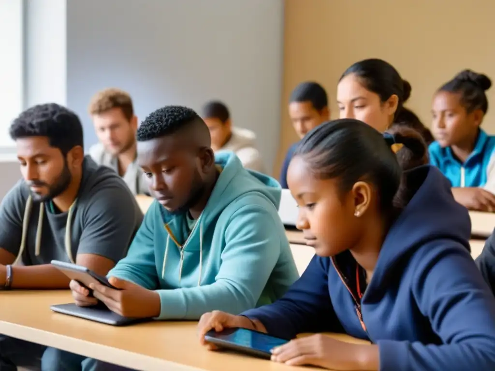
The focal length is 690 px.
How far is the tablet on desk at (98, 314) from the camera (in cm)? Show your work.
Edges: (50, 307), (146, 319)
Actual span ≈ 20.8 cm
Span in the image = sqrt((146 - 50)^2 + (319 - 307)^2) = 97 px
Depth = focal length * actual span / span in the image = 690 * 20.8 / 97 = 148.0 cm
